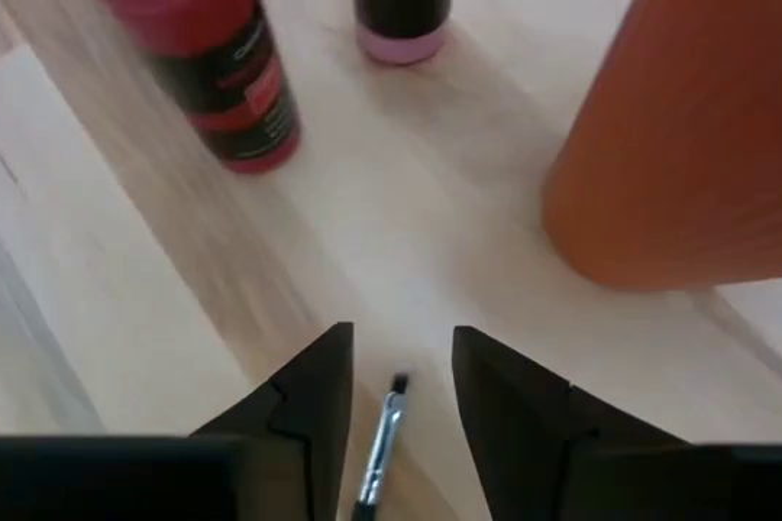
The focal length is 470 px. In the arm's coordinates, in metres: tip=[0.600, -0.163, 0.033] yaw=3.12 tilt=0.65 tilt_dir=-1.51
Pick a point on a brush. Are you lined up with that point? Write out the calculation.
Brush: at (383, 445)
Where the gripper would land if lowered vertically: (403, 357)
Error right in the picture ≈ -0.007 m
Error up in the picture ≈ -0.026 m
Picture right, in the arm's axes = (cos(yaw), sin(yaw)) = (cos(3.12), sin(3.12)) = (-1.000, 0.022)
Picture up, in the arm's axes = (-sin(yaw), cos(yaw)) = (-0.022, -1.000)
Move = error right × picture right + error up × picture up = -0.007 × (-1.000, 0.022) + (-0.026) × (-0.022, -1.000) = (0.008, 0.026) m
Target = tip + move = (0.600, -0.163) + (0.008, 0.026) = (0.608, -0.137) m
Length of the move = √(0.008² + 0.026²) = 0.027 m
Lined up (within 0.02 m)? 0.027 ≥ 0.02, so no
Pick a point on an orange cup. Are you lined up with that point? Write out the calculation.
Orange cup: at (701, 138)
Where the gripper would land if lowered vertically: (403, 357)
Error right in the picture ≈ 0.043 m
Error up in the picture ≈ 0.024 m
Picture right, in the arm's axes = (cos(yaw), sin(yaw)) = (cos(3.12), sin(3.12)) = (-1.000, 0.022)
Picture up, in the arm's axes = (-sin(yaw), cos(yaw)) = (-0.022, -1.000)
Move = error right × picture right + error up × picture up = 0.043 × (-1.000, 0.022) + 0.024 × (-0.022, -1.000) = (-0.044, -0.023) m
Target = tip + move = (0.600, -0.163) + (-0.044, -0.023) = (0.556, -0.186) m
Length of the move = √((-0.044)² + (-0.023)²) = 0.050 m
Lined up (within 0.02 m)? 0.050 ≥ 0.02, so no
